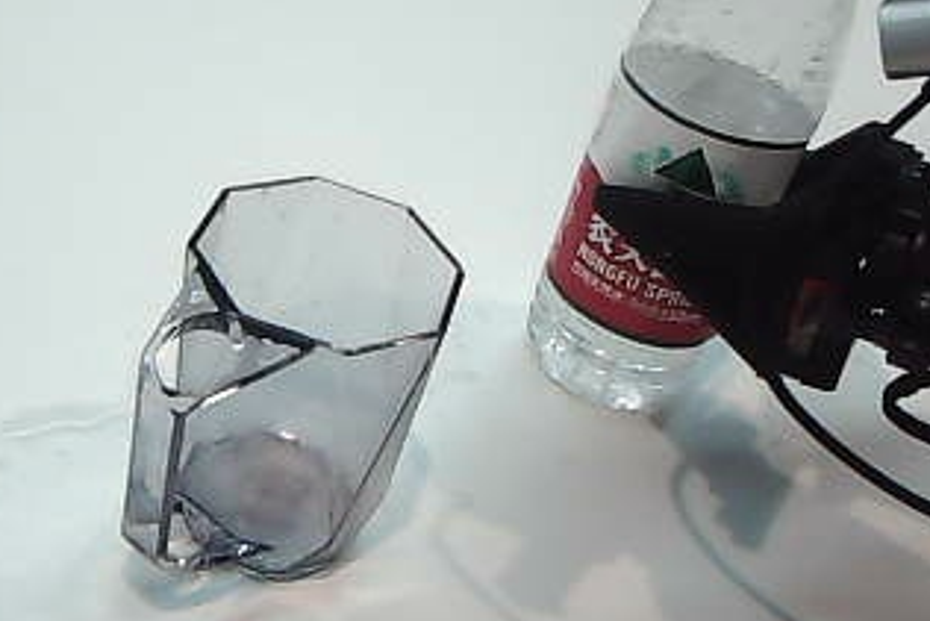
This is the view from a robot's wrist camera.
1. Is the mug to the left or right of the bottle in the image?
Left
2. is the bottle down or up from the mug in the frame
Up
